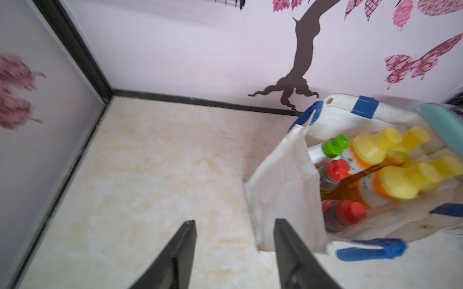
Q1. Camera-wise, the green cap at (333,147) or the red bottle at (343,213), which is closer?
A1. red bottle

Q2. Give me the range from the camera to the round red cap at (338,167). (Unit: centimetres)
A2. 25.5

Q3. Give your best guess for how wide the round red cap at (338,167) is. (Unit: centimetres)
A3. 3.4

